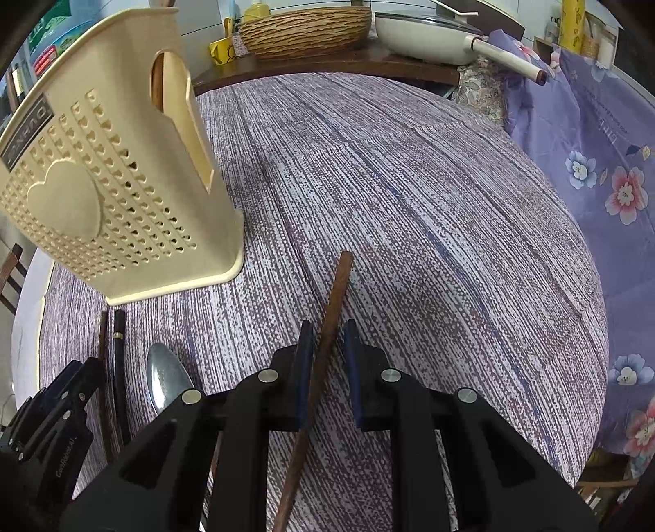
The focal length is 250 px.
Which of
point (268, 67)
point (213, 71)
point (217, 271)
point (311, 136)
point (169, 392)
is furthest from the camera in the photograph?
point (213, 71)

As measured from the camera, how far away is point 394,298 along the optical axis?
138 millimetres

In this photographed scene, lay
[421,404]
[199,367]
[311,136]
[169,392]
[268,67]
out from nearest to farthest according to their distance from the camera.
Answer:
1. [421,404]
2. [169,392]
3. [199,367]
4. [311,136]
5. [268,67]

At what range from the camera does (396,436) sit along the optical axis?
52 millimetres

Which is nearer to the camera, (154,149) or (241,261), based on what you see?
(154,149)

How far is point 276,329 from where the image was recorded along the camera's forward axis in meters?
0.134

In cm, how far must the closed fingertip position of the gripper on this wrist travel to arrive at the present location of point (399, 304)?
4.1

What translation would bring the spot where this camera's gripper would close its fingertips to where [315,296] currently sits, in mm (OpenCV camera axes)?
(-8, -18, 13)

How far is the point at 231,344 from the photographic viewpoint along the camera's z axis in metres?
0.130

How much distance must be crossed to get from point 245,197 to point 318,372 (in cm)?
14.6

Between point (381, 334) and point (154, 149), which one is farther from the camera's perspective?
point (381, 334)

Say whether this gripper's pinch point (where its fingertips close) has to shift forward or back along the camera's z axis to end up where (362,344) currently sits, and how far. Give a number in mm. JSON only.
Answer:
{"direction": "back", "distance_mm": 33}

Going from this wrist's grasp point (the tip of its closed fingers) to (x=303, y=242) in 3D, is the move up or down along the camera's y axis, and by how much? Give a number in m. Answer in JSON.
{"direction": "up", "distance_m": 0.051}

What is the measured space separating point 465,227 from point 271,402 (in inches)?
6.38

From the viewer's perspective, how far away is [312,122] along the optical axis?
0.830 ft

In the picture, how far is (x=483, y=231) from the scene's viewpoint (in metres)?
0.158

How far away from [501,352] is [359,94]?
0.350 metres

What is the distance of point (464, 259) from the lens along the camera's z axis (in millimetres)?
147

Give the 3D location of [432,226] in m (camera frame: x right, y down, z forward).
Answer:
(0.072, -0.026, 0.163)

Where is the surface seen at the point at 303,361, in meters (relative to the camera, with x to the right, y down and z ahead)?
(-0.009, 0.036, 0.088)

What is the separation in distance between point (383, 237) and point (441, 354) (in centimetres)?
8.2

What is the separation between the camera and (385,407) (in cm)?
6.5

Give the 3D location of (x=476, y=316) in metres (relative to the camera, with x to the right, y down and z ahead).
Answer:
(0.086, 0.031, 0.126)

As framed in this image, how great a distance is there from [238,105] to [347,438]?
1.380ft

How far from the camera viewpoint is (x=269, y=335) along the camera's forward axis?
0.433ft

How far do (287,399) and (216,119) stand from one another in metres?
0.370

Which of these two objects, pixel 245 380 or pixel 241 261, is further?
pixel 241 261
